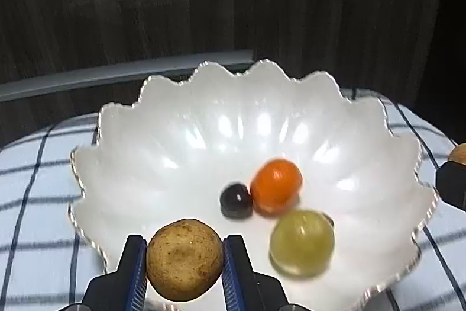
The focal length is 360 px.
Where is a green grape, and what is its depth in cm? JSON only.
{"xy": [301, 238], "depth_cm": 23.0}
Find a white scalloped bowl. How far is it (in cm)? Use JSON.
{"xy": [163, 158], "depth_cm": 34.5}
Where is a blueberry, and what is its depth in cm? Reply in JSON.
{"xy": [235, 198], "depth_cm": 28.6}
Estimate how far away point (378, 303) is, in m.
0.226
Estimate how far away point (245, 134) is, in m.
0.367
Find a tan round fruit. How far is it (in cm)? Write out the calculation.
Pixel: (186, 252)
Endpoints: (184, 219), (184, 301)
Apparent size = 301 - 219 = 82 px
Actual size ≈ 2.7 cm
Distance = focal length × actual size / apparent size = 360 × 2.7 / 82 = 11.9 cm
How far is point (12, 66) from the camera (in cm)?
61.3
